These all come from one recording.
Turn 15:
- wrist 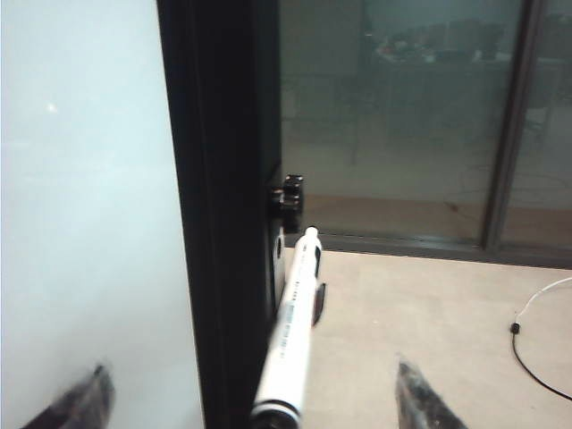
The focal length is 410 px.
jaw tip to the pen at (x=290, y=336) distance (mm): 53
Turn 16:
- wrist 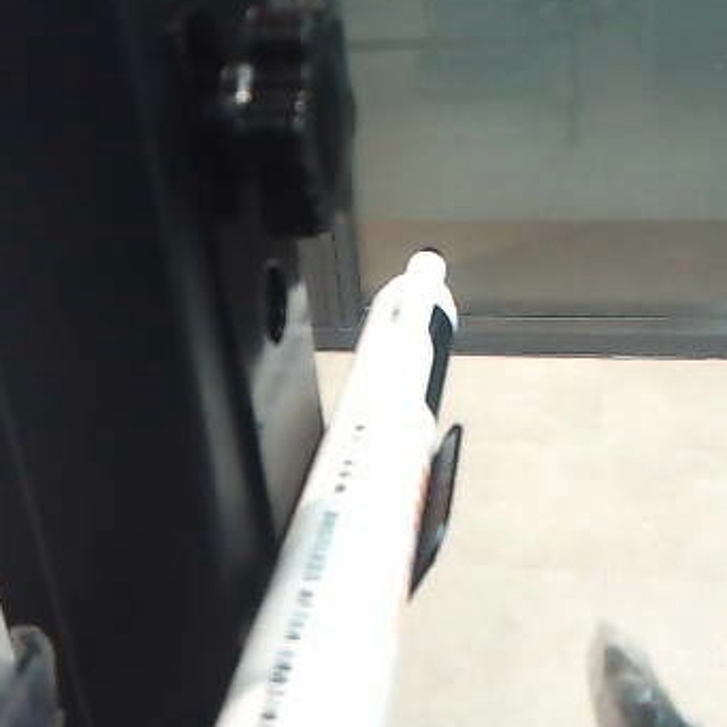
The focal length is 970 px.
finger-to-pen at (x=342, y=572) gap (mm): 9
